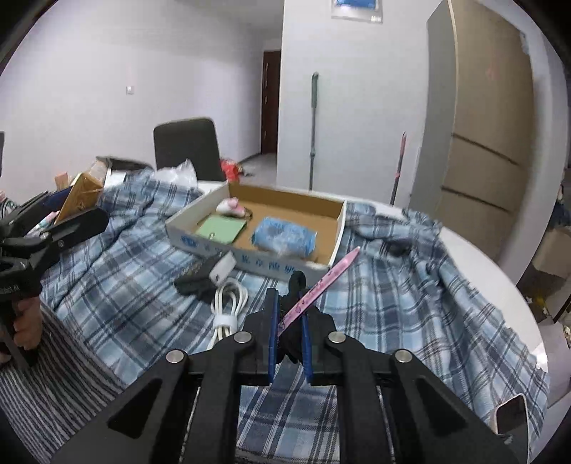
Query: depth of the blue tissue pack at <284, 237>
Use inches.
Result: 10.8
Query: Range to the white charger at <223, 268> in inches?
Result: 8.7
Query: What's the z-distance of the green card at <221, 230> from the camera in inches?
Result: 13.4
Query: What's the distance between the green card at <221, 230> and the dark chair at <187, 147> in inches?
Result: 35.8
Query: Estimate how far from the lens the shallow cardboard box at <332, 256> is. Use inches.
Result: 9.6
Query: How much is the distance from the blue tissue pack at <284, 237> to the white charger at <223, 268> in inches?
Result: 3.5
Query: What's the distance between the shallow cardboard box at <332, 256> and the point at <114, 353> in inches?
Result: 10.4
